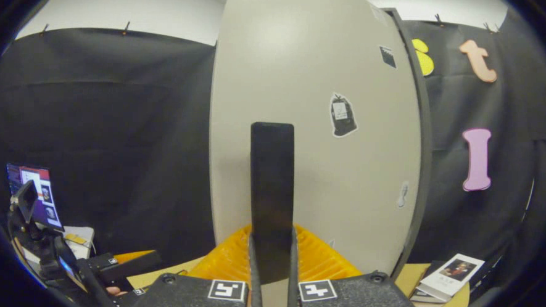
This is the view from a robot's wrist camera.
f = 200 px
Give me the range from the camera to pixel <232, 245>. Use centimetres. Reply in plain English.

Seen from the camera, pixel <232, 245> lies at a depth of 11.0 centimetres.

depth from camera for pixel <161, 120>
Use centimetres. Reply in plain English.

The distance between the lens and pixel <161, 120> is 55.8 centimetres.

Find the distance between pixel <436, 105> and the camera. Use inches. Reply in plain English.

Pixel <436, 105> appears at a camera distance of 23.9 inches.

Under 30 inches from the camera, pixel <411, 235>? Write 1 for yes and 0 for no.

1

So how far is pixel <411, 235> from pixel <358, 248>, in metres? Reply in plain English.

The direct distance between pixel <411, 235> and pixel <358, 248> works out to 0.184 metres.

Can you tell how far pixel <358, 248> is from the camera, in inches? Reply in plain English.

Measured from the camera, pixel <358, 248> is 8.5 inches away.

